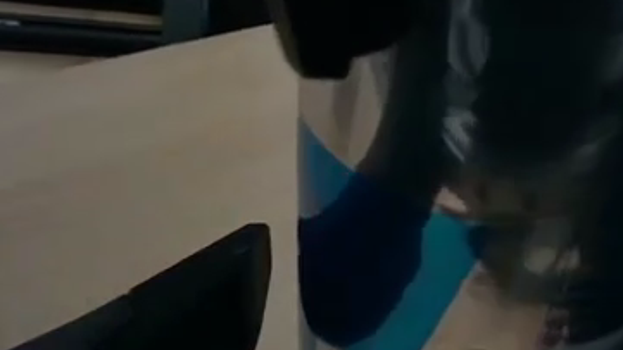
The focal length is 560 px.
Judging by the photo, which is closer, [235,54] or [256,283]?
[256,283]

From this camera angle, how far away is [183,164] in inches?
8.48

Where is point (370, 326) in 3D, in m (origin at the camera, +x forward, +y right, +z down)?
(0.077, 0.008, 0.021)

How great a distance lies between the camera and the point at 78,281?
0.18 meters

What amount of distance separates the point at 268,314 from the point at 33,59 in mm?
326

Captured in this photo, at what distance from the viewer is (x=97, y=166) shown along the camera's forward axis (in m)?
0.21

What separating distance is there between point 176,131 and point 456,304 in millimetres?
174

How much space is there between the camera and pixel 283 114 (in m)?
0.24

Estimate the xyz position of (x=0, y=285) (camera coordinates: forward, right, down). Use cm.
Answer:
(17.9, -9.1, 3.3)

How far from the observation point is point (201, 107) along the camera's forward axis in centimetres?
23.3

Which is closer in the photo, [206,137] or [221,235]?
[221,235]

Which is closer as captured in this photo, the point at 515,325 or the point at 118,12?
the point at 515,325

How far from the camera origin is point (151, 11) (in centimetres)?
46.7

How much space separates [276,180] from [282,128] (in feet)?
0.09

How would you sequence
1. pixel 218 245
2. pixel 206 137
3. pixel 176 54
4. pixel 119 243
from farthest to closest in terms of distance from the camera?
pixel 176 54 → pixel 206 137 → pixel 119 243 → pixel 218 245

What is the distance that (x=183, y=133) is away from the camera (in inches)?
8.80

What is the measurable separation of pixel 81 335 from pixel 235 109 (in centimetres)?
17.5

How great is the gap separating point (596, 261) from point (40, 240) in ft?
0.57

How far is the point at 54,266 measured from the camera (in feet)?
0.61

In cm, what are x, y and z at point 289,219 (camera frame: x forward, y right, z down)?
(20.9, -0.8, 1.6)

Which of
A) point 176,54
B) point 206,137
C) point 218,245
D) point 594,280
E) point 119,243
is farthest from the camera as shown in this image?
point 176,54

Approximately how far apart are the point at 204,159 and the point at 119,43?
0.855 feet

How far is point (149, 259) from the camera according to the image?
19.1 centimetres
